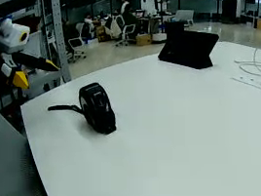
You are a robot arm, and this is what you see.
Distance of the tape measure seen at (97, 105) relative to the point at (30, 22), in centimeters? About 130 centimeters.
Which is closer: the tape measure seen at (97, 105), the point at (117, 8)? The tape measure seen at (97, 105).
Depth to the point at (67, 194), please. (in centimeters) About 28 centimeters.
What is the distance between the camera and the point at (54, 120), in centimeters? About 52 centimeters.
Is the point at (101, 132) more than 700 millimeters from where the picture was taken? No.
